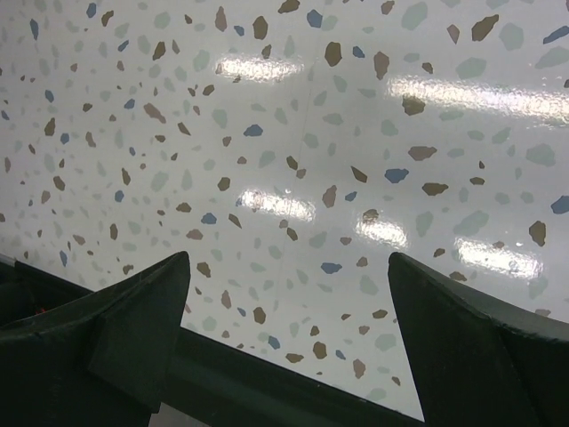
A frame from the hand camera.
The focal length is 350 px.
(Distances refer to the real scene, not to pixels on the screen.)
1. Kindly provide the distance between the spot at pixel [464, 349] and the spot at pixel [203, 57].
About 33.1 cm.
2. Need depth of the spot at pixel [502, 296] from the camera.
About 28.1 cm.
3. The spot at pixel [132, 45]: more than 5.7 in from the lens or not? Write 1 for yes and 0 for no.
1
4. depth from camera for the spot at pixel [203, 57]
About 32.9 cm.
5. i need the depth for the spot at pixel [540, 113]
About 24.8 cm.
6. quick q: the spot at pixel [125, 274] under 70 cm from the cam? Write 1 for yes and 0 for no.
1
